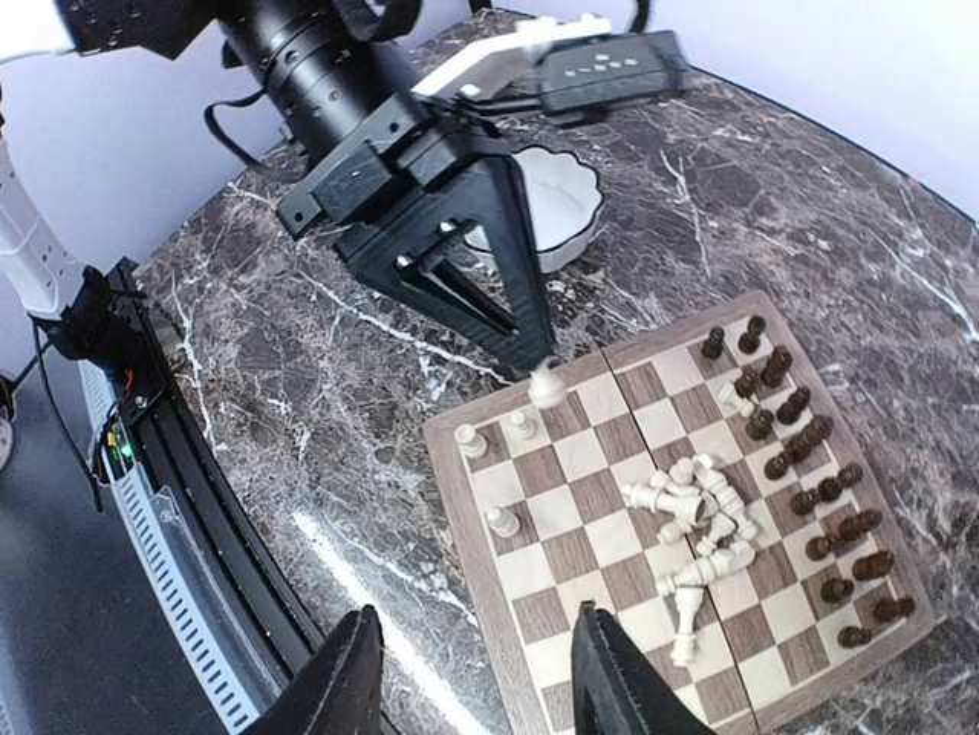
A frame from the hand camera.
**In this wrist-cam shot, is the white bowl at (566, 199) right of the fingers? (yes/no)**
Yes.

**how about the white bowl at (566, 199), up or down from the gripper axis in the gripper cam?**
Up.

**How distant is the pawn at (712, 348) from the gripper fingertips?**
Approximately 31.0 centimeters.

**How far ahead along the tool axis is the board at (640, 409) from the TCP?**
Approximately 24.2 centimeters.

**Give the lateral move that would center the gripper on the board.**
11.2 centimeters to the right.

**What's the z-distance of the white bowl at (566, 199) from the camera?**
Approximately 47.6 centimeters.

